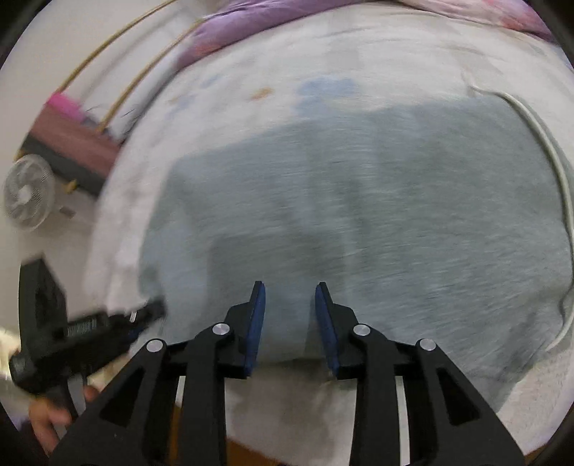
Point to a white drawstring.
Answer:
(558, 165)

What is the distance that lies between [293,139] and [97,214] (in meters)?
0.62

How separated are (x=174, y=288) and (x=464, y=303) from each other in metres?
0.25

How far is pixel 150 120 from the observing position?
50.9cm

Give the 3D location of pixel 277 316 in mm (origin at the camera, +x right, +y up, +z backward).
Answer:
(-7, -60, -153)

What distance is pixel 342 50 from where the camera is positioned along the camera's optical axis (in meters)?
0.26

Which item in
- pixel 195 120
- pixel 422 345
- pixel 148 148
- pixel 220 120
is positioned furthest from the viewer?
pixel 148 148

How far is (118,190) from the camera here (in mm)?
423

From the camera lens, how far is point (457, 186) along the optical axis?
0.13m

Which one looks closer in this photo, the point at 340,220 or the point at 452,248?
the point at 452,248

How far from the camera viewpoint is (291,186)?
190 millimetres

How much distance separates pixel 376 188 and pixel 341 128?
0.263 ft

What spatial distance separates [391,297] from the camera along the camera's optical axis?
0.13 metres

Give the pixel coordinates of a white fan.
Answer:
(25, 194)

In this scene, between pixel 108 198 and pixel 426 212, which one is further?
pixel 108 198

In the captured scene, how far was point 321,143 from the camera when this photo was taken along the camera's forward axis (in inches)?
7.82

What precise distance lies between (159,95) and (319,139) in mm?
762

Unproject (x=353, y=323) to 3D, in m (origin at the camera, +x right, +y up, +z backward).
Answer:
(0.028, -0.038, -0.086)

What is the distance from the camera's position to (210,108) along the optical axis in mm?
349
